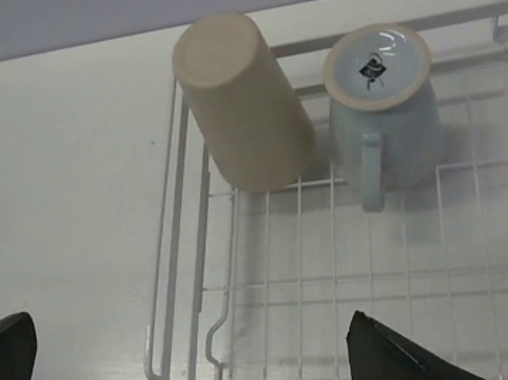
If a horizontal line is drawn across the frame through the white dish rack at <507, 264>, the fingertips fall below it.
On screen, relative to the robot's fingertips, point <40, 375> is lower.
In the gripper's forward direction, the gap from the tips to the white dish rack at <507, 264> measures 19 centimeters.
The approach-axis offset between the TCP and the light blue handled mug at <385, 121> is 22 centimeters.
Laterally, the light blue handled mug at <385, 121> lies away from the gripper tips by 12 centimeters right.
